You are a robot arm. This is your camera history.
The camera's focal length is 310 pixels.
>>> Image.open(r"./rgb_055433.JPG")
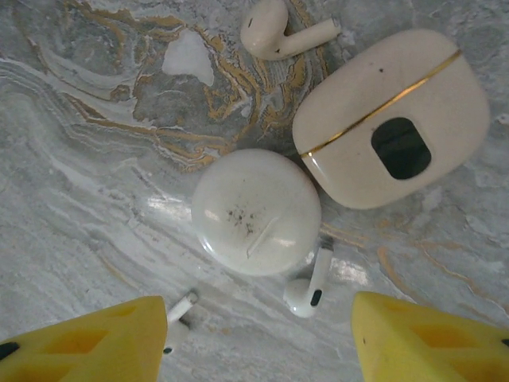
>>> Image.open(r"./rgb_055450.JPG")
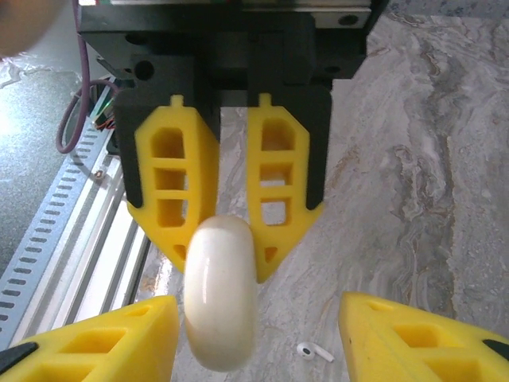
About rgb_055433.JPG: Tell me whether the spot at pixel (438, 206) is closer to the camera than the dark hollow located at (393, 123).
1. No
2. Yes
1. No
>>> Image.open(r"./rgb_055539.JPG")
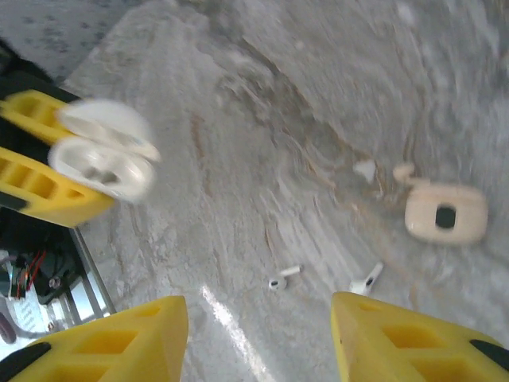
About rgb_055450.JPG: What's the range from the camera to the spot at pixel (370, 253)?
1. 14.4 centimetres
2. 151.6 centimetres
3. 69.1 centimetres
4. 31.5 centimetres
4. 31.5 centimetres
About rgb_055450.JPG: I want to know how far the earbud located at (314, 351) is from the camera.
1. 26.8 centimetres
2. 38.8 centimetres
1. 26.8 centimetres
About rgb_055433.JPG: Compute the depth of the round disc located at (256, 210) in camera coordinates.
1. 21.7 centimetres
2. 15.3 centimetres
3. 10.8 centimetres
3. 10.8 centimetres
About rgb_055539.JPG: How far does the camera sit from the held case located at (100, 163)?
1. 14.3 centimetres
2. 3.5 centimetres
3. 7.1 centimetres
1. 14.3 centimetres
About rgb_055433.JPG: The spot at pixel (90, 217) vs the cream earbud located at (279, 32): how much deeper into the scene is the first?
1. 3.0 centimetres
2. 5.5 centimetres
2. 5.5 centimetres
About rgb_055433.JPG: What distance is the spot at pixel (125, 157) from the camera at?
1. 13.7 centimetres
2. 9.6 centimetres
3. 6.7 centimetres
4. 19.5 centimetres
1. 13.7 centimetres
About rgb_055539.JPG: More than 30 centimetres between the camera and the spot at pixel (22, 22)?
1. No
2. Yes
2. Yes
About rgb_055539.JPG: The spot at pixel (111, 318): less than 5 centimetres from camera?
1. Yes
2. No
2. No
